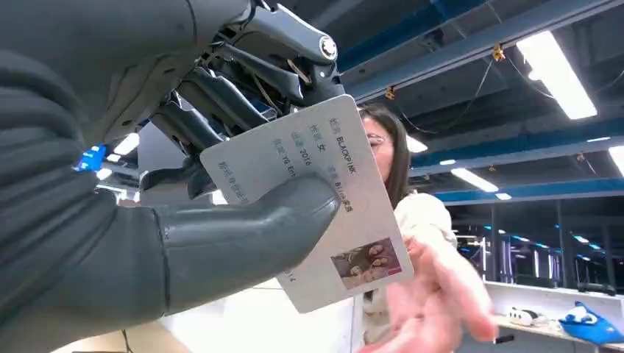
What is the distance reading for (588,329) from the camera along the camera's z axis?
158.8cm

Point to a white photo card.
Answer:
[362, 208]
